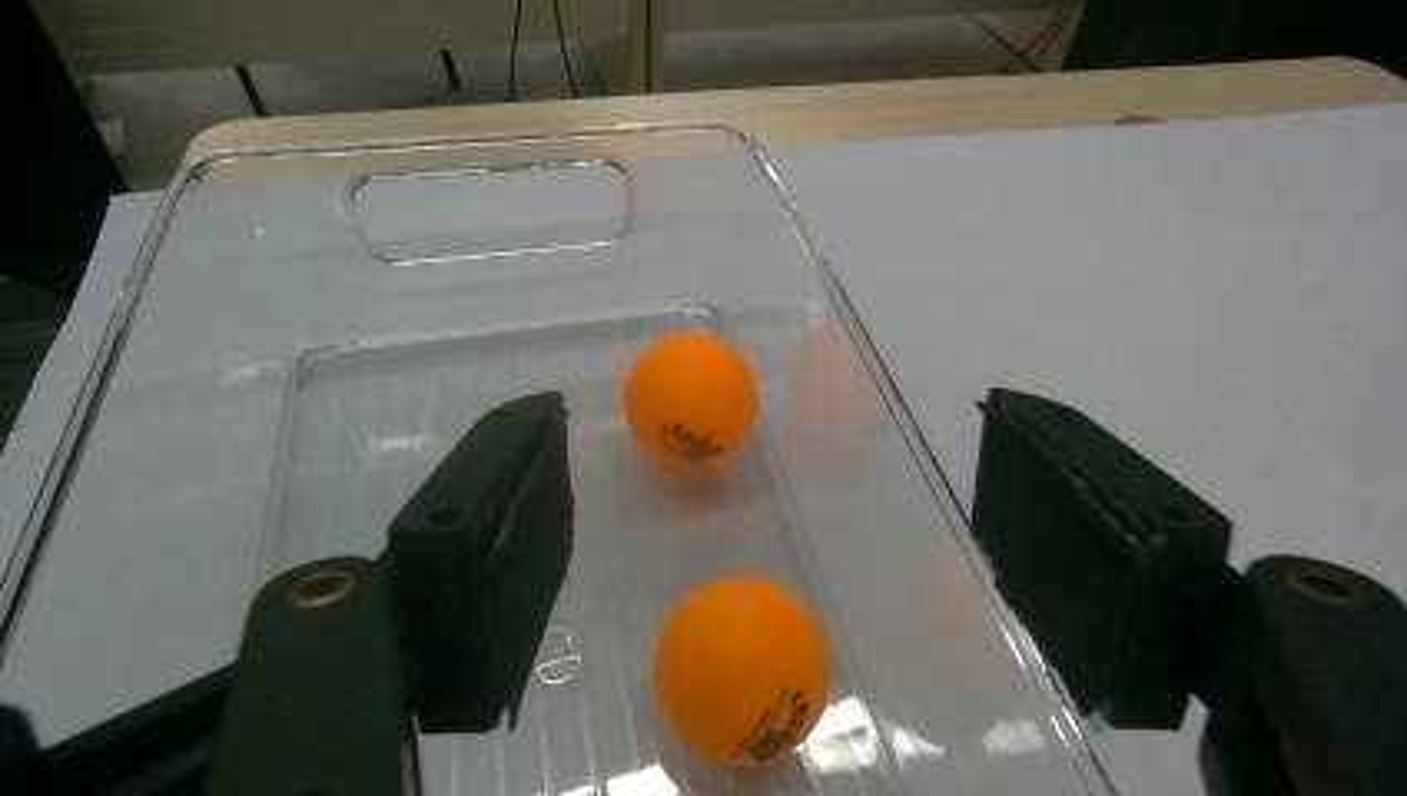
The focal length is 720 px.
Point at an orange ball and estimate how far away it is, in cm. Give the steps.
Pixel: (741, 651)
Endpoints: (702, 588), (784, 751)
Size in pixels = √((784 - 702)² + (751 - 588)²) = 182 px
Actual size ≈ 3.9 cm
Distance from the camera = focal length × actual size / size in pixels = 720 × 3.9 / 182 = 15.4 cm
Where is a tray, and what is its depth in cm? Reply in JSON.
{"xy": [389, 283], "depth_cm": 27.5}
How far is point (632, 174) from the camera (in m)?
0.225
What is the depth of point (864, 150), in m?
0.362
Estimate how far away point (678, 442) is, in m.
0.208
